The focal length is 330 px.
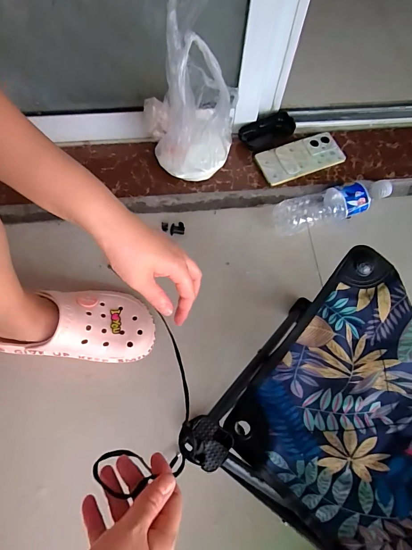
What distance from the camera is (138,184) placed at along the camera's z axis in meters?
0.605

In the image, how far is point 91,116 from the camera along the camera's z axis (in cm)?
58.3

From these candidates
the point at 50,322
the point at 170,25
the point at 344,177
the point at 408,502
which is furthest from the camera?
the point at 344,177

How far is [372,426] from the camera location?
0.346 metres

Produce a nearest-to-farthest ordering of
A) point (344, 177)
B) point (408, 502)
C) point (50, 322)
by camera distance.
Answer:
point (408, 502)
point (50, 322)
point (344, 177)

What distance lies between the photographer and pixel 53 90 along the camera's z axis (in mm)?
548

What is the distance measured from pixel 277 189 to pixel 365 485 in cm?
46.3

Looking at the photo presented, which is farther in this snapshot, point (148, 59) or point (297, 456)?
point (148, 59)

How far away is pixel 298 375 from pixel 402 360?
0.107 meters

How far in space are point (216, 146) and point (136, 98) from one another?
0.165 m

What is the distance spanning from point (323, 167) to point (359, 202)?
100mm

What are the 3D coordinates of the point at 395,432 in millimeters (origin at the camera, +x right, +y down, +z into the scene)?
(195, 163, 341)

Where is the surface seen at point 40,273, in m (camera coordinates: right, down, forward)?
(-0.279, -0.003, 0.557)

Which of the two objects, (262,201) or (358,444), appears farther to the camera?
(262,201)

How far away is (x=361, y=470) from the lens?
13.34 inches

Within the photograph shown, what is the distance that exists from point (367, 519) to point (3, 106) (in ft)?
1.651

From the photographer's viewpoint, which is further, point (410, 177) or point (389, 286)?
point (410, 177)

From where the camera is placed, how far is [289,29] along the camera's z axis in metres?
0.506

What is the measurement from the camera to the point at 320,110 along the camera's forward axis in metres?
0.670

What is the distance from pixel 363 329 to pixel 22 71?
61.3 cm

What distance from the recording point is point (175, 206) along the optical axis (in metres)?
0.608

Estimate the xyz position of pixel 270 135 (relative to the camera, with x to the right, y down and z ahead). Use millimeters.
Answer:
(127, -274, 648)

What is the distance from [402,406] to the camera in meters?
0.344
